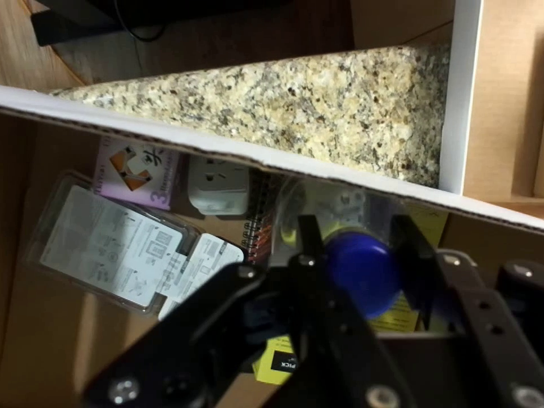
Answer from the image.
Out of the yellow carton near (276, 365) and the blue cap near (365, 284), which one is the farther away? the yellow carton
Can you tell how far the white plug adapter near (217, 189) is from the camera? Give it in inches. 13.5in
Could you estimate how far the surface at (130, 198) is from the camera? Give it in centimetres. 33.1cm
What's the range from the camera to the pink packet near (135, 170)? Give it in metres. 0.327m
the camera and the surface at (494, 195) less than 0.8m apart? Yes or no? yes
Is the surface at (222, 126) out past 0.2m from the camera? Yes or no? yes
